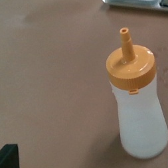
**Question:** Give your best guess for how wide the sauce bottle at x=138, y=103 is. Report lengths in millimeters.
**Answer:** 48 mm

**Question:** What is the distance between the camera and the sauce bottle at x=138, y=103? Report lengths in millimeters.
**Answer:** 289 mm

